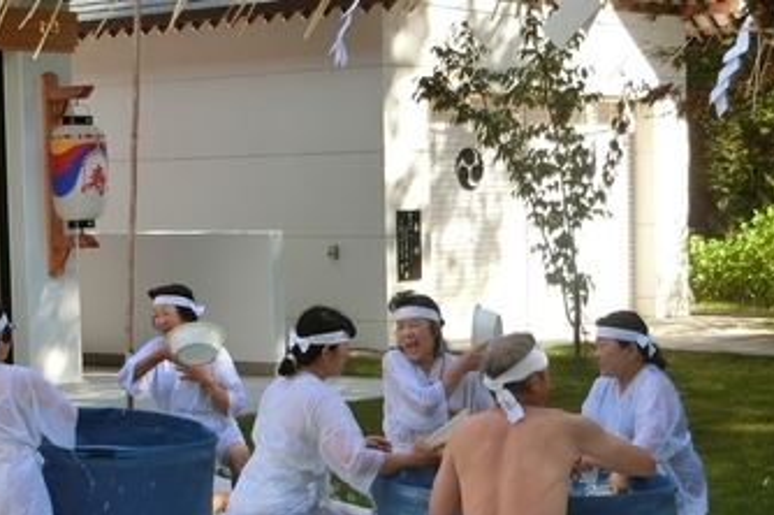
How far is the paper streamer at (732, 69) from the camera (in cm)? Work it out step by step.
Edge pixels: (752, 15), (716, 113)
Real size ≈ 32.8 cm
Size in the image = √((752 - 716)² + (113 - 15)²) = 104 px
Focal length ≈ 1870 px
Distance from the camera = focal length × real size / size in the image = 1870 × 32.8 / 104 = 589.8 cm
